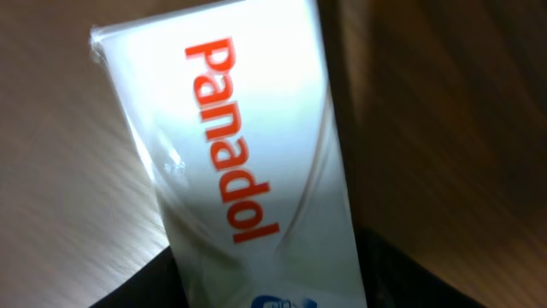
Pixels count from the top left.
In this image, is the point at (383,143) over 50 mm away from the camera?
Yes.
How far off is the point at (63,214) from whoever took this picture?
96 mm.
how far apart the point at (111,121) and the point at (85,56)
21 mm.
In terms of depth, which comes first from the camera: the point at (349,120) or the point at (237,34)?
The point at (237,34).
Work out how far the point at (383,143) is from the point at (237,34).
58 mm.
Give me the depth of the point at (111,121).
89 mm.
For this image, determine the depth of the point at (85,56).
85 mm.
